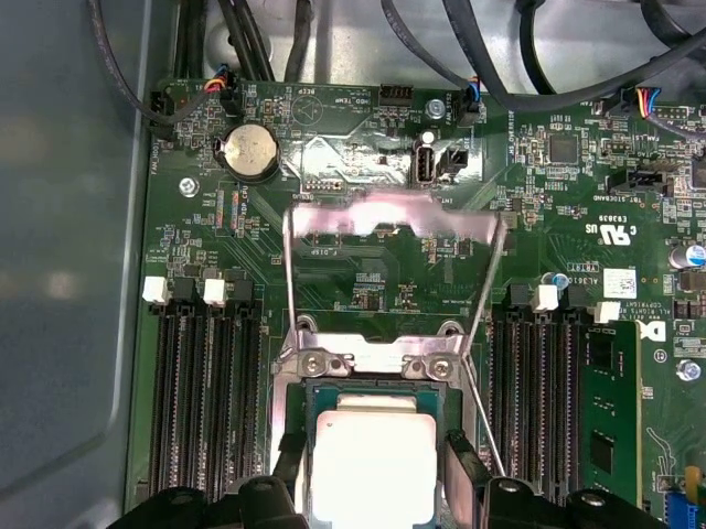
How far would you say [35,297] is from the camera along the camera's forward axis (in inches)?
4.41

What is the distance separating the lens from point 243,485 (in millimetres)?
108

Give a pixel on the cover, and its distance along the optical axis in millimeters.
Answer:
(392, 218), 169 millimeters

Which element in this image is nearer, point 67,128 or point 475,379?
point 67,128

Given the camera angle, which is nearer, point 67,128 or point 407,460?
point 67,128

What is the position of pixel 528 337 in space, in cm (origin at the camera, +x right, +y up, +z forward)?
(6.6, -2.6, 16.3)

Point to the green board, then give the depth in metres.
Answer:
[375,277], 0.167 metres

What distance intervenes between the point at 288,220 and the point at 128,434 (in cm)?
9.9

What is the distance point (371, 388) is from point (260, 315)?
0.160 feet

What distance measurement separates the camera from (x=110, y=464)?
0.497 feet

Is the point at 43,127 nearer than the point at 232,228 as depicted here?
Yes

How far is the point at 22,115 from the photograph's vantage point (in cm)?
10.4

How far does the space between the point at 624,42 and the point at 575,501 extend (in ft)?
0.63

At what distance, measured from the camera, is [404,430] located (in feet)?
0.50

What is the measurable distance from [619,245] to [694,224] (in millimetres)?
32

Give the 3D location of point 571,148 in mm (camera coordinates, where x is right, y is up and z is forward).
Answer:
(88, 48, 173)

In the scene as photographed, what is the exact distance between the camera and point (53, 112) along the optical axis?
0.378 ft

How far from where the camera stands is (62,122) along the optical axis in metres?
0.12

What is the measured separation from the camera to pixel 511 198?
171mm
